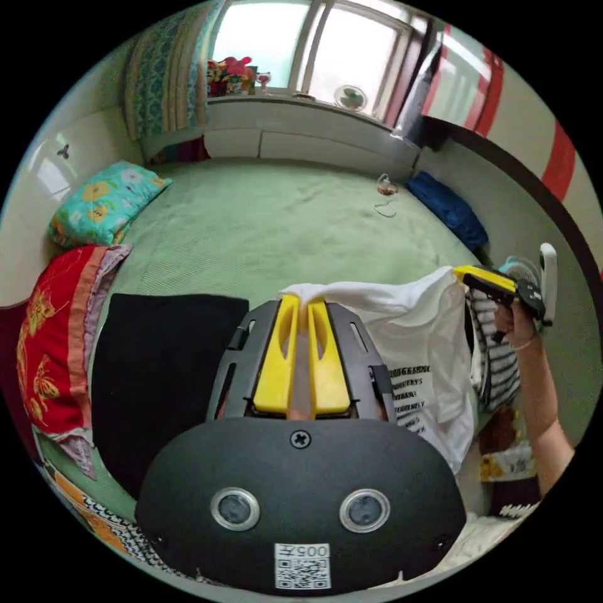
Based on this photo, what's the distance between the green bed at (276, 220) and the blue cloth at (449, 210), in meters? Looks like 1.158 metres.
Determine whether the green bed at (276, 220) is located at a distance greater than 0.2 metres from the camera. yes
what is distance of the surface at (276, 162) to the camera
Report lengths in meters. The depth is 0.833 metres.
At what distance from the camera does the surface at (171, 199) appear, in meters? Maybe 0.490 metres.
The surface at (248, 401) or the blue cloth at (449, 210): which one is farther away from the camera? I'd go with the blue cloth at (449, 210).
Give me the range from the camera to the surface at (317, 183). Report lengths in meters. Somewhere near 0.723 metres.
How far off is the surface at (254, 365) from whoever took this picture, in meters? The surface at (254, 365) sits about 0.075 metres away.
